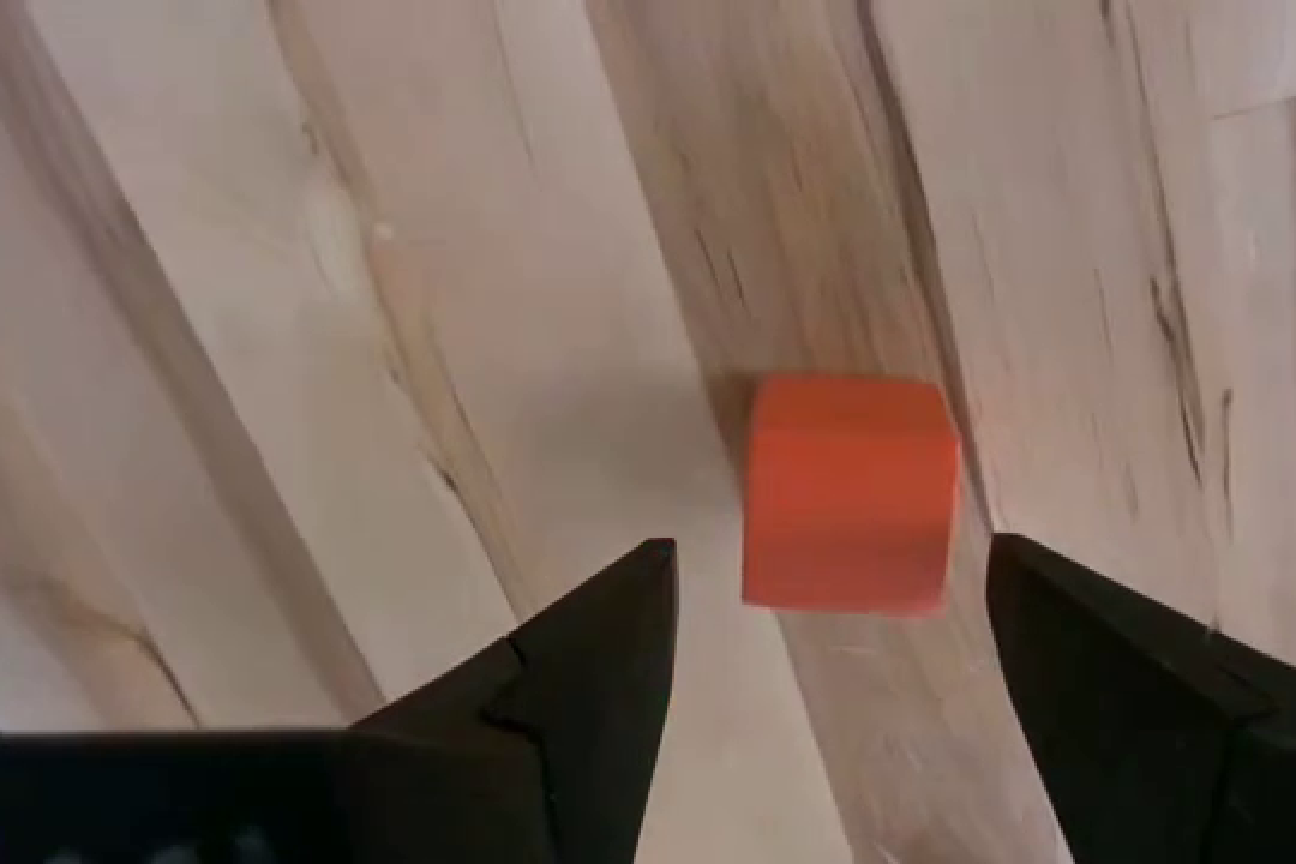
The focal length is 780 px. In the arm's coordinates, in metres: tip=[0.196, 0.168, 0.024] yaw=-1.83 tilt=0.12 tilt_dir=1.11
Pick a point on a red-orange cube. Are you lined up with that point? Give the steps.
Red-orange cube: at (853, 440)
Where the gripper would land: (843, 555)
Error right in the image ≈ 0.001 m
Error up in the image ≈ 0.017 m
Image right, in the arm's axes = (cos(yaw), sin(yaw)) = (cos(-1.83), sin(-1.83)) = (-0.256, -0.967)
Image up, in the arm's axes = (-sin(yaw), cos(yaw)) = (0.967, -0.256)
Move = error right × image right + error up × image up = 0.001 × (-0.256, -0.967) + 0.017 × (0.967, -0.256) = (0.016, -0.005) m
New position = tip + move = (0.196, 0.168) + (0.016, -0.005) = (0.212, 0.163) m
Distance to move = √(0.016² + (-0.005)²) = 0.017 m
Lined up (within 0.02 m)? 0.017 < 0.02, so yes
